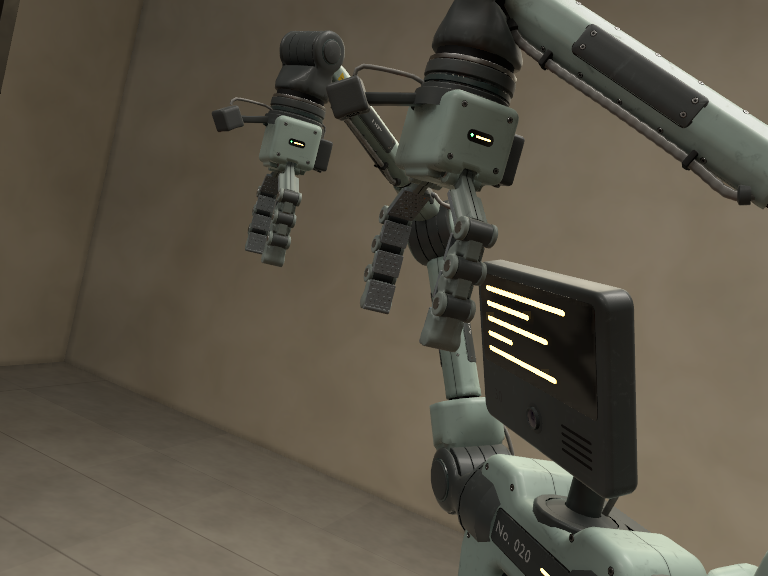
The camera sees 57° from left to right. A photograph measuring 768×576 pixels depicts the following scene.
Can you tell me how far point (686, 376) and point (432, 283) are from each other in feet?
8.11

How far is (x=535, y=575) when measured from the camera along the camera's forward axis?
72.3 cm

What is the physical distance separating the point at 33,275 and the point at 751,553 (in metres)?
4.11

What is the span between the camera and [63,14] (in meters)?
4.04

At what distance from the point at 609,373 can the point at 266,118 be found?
461 mm

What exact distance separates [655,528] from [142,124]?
370.8cm

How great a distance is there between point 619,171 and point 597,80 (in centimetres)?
299.3

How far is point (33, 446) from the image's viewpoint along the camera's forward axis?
3.25 metres

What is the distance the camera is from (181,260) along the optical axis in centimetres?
430.0

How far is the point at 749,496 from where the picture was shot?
298.2 centimetres

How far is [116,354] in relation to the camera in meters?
4.49

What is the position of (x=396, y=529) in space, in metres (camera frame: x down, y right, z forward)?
(1.148, 0.059, 3.347)

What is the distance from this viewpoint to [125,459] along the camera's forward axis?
11.026 ft

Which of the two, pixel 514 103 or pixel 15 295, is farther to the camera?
pixel 15 295

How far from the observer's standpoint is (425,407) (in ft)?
11.83

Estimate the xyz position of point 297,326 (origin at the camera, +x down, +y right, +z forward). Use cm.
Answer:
(21.5, -48.4, 394.0)

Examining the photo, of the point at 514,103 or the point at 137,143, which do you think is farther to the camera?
the point at 137,143

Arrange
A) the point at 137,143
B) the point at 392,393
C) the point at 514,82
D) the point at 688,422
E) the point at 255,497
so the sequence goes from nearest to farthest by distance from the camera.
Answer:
1. the point at 514,82
2. the point at 688,422
3. the point at 255,497
4. the point at 392,393
5. the point at 137,143

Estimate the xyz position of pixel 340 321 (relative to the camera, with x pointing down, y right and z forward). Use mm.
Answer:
(182, -237, 3828)

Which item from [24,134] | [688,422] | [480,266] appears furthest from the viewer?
[24,134]

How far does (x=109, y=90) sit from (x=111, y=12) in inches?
18.31

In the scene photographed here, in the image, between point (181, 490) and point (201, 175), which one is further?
point (201, 175)

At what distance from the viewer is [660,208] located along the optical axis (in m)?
3.17
